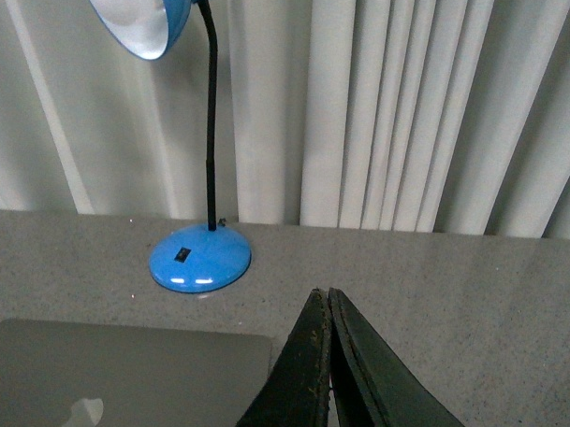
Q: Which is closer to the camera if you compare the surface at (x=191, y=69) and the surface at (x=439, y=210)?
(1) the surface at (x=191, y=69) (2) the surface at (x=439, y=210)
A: 1
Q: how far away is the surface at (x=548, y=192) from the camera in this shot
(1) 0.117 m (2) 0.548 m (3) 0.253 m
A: 2
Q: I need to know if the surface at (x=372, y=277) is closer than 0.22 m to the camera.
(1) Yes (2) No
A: 2
